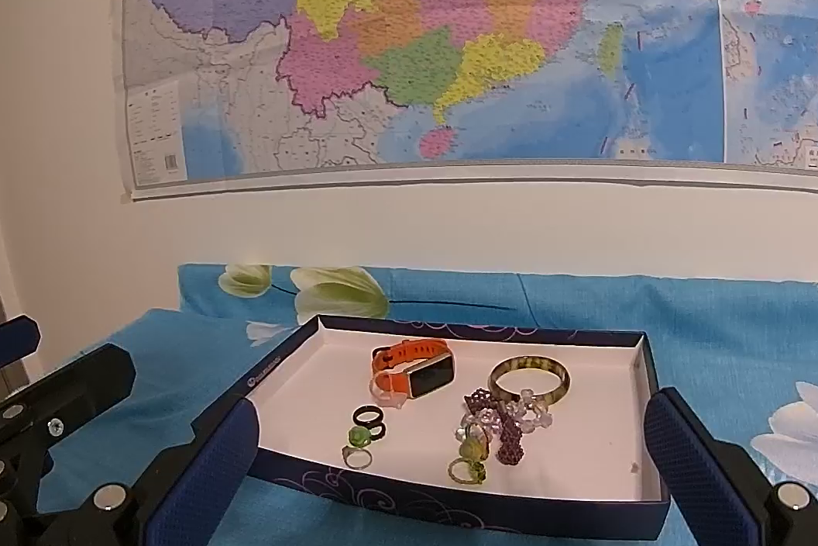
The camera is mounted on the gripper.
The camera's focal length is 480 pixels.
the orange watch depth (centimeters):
35.5
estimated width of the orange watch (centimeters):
6.8
